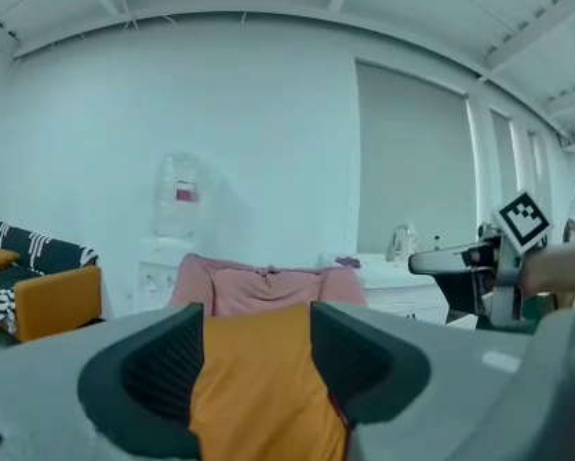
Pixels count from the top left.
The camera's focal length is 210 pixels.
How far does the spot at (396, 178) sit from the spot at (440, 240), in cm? 71.7 centimeters
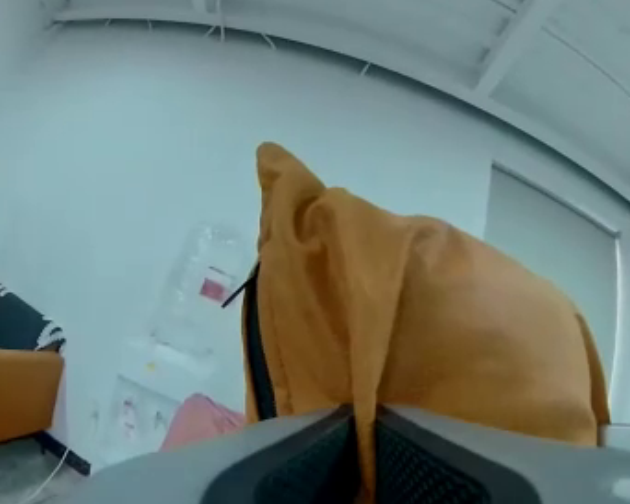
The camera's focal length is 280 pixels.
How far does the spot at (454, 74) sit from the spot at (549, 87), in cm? 65.2 centimeters
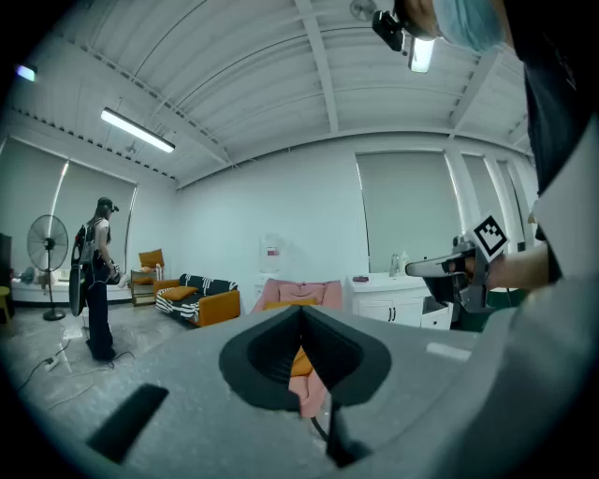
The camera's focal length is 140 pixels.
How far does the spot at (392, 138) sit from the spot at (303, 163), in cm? 143.6 centimeters
